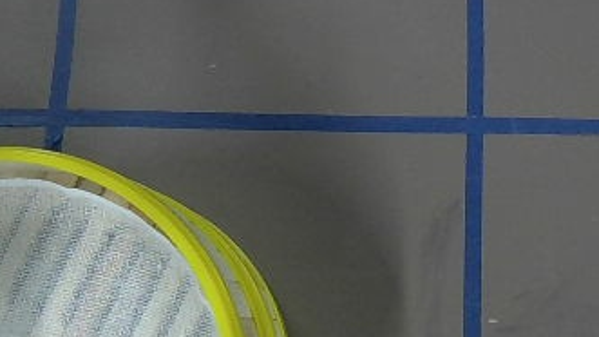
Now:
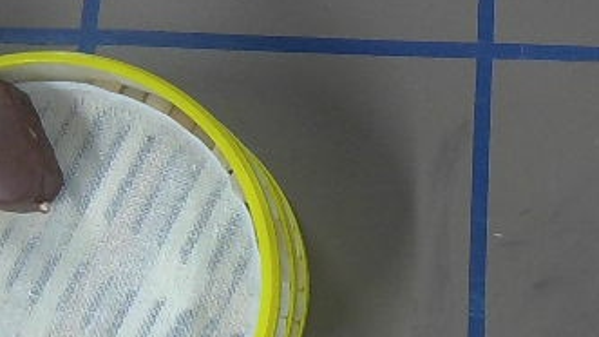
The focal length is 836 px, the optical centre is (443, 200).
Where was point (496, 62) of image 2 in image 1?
[487, 137]
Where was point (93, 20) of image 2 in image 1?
[62, 100]
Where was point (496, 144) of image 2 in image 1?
[489, 223]
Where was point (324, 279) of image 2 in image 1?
out of view
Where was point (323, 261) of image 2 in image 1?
out of view
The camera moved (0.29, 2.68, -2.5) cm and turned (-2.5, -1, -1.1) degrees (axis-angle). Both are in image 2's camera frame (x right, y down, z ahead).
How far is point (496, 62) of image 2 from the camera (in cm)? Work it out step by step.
Match in image 1: (487, 137)
Lens distortion: small
With the camera's turn undone = (487, 137) rotated by (2.5, 1, 1.1) degrees = (503, 101)
Parallax in y = 101 − 62 = 39 px
Pixels from centre = 101 − 200 = -99 px
Depth = (focal length × move down − pixels from centre × move ahead) ÷ parallax = (836 × 2.68 − (-99) × (-2.5)) ÷ 39 = (2240.48 − 247.5) ÷ 39 = 1992.98 ÷ 39 = 51.1 cm
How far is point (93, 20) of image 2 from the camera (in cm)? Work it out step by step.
Match in image 1: (62, 100)
Lens distortion: small
With the camera's turn undone = (62, 100) rotated by (2.5, 1, 1.1) degrees = (79, 57)
Parallax in y = 57 − 20 = 37 px
Pixels from centre = 57 − 200 = -143 px
Depth = (focal length × move down − pixels from centre × move ahead) ÷ parallax = (836 × 2.68 − (-143) × (-2.5)) ÷ 37 = (2240.48 − 357.5) ÷ 37 = 1882.98 ÷ 37 = 50.9 cm
